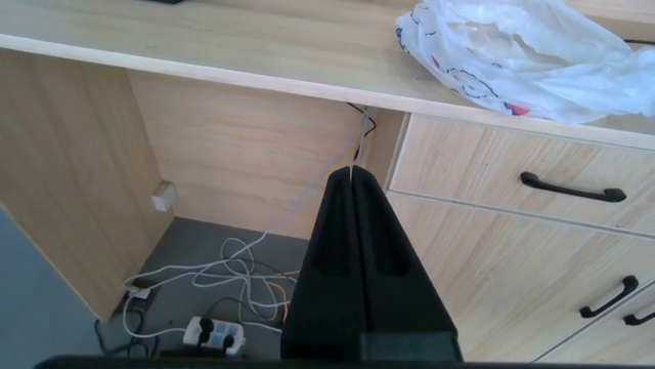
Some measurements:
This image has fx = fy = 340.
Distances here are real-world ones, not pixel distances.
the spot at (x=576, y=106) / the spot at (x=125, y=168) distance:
1.10m
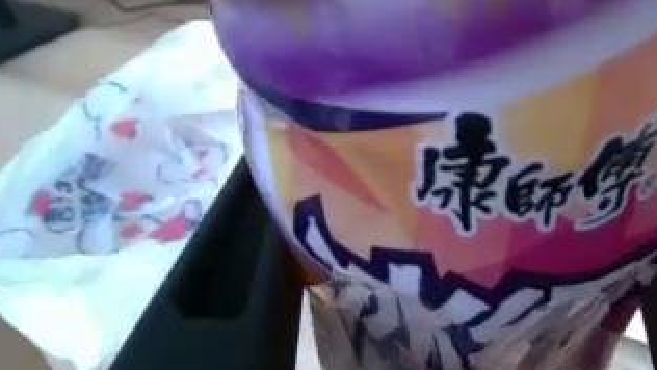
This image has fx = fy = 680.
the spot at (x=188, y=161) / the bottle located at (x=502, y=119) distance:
0.58m
